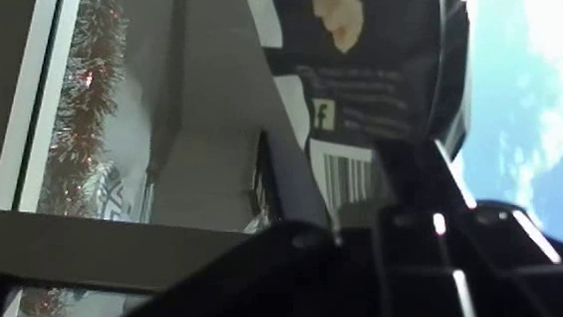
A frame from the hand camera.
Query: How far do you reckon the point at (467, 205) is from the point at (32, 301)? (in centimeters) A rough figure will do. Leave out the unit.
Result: 61
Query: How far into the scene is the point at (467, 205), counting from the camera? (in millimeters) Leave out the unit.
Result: 137
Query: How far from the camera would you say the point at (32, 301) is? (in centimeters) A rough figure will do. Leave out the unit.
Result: 68
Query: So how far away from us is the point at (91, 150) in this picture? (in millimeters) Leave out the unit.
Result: 907
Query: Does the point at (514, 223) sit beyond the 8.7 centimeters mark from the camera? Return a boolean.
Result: true
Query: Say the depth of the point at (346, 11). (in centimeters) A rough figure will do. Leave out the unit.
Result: 15
